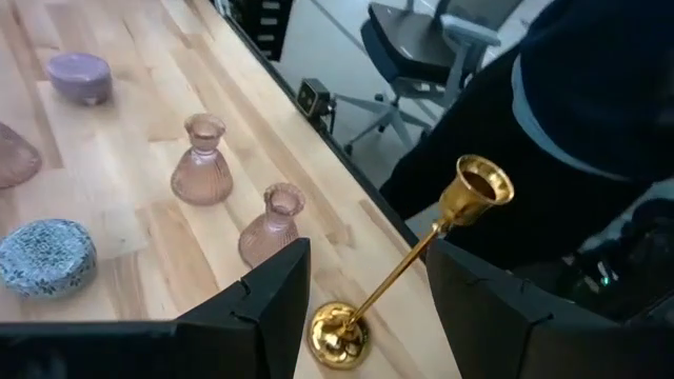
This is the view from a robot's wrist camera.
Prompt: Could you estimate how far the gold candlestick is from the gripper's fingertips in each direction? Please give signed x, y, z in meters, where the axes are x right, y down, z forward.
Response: [-0.019, 0.117, 0.222]

